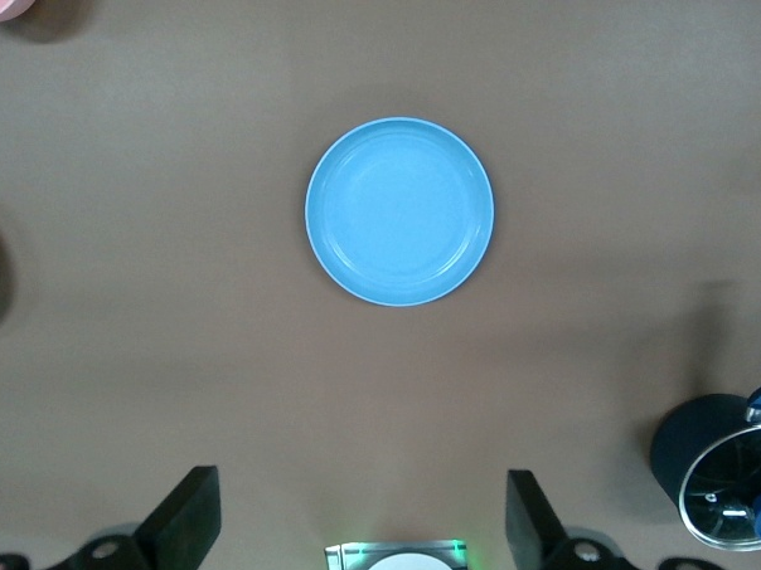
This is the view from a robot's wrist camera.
Prompt: In the wrist camera, up or down from the end effector centerline, how far is the blue plate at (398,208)? A rough figure will do.
Response: Up: 12 cm

Prompt: How far forward along the tool axis does the blue plate sit relative to the gripper's fingertips? A rough figure will do.
Response: Roughly 38 cm

Prompt: Before grasping the blue plate, should you move the gripper right?
Response: Yes

